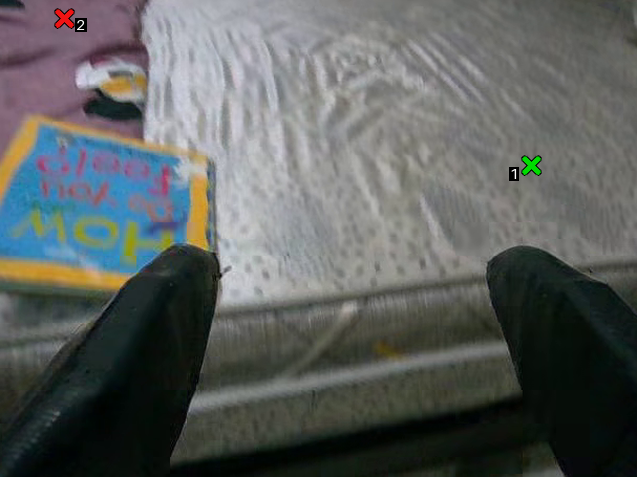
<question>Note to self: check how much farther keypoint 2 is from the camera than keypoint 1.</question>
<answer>about 0.118m</answer>
